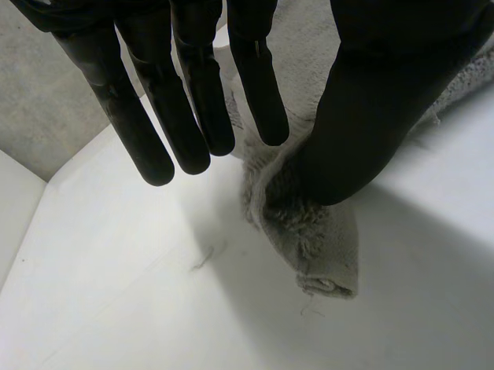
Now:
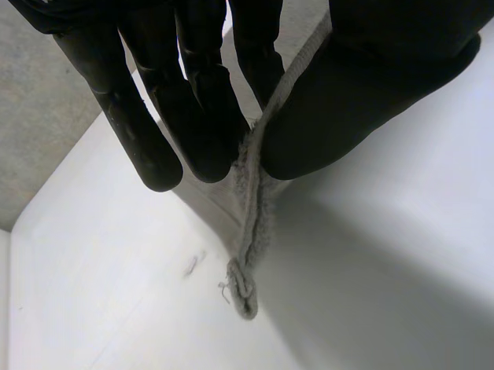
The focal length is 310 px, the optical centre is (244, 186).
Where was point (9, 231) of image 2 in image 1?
[46, 181]
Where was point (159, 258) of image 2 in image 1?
[167, 238]
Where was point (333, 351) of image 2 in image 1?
out of view
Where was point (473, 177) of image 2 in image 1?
out of view
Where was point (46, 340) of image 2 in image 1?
[27, 304]
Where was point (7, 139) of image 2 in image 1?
[64, 88]
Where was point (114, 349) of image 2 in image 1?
[80, 343]
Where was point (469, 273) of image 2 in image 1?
out of view
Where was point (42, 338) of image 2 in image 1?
[24, 300]
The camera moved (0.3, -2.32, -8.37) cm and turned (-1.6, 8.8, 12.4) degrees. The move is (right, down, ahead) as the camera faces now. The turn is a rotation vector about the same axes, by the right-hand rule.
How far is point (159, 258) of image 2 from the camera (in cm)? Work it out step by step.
Same point in image 1: (167, 238)
Lens distortion: small
Corrected for the turn = (167, 238) rotated by (1.6, -8.8, -12.4) degrees = (128, 253)
Shift in x = 128 - 159 = -31 px
Pixels from centre = 128 - 244 = -116 px
Depth = (focal length * move right - pixels from centre * move ahead) / shift = (310 * 0.3 - (-116) * (-8.37)) / (-31) = (93 - 970.92) / (-31) = -877.92 / (-31) = 28.3 cm
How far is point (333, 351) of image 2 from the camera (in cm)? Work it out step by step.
Same point in image 1: out of view, so can't triangulate
Depth ~ 16.2 cm
